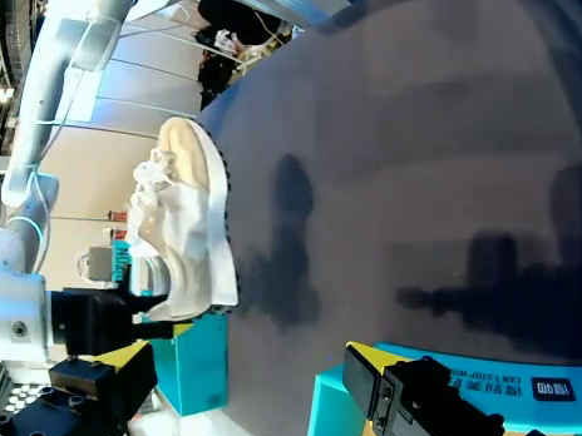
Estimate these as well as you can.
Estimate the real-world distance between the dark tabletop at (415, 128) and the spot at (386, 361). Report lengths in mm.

348 millimetres

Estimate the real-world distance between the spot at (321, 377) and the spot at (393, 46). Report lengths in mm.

498 millimetres

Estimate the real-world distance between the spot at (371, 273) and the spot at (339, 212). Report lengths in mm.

112 millimetres

